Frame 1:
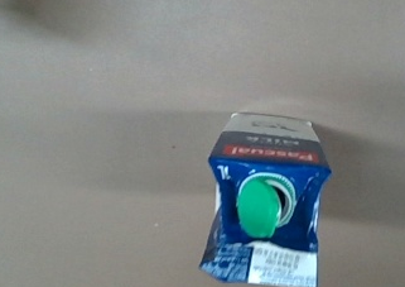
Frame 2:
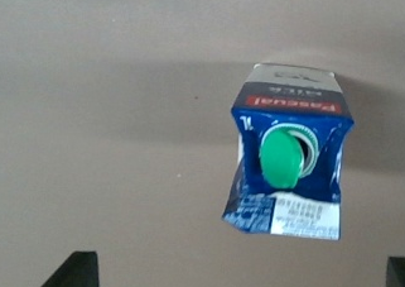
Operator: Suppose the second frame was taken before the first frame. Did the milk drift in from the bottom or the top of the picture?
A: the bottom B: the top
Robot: B
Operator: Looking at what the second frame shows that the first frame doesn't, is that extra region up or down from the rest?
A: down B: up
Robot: A
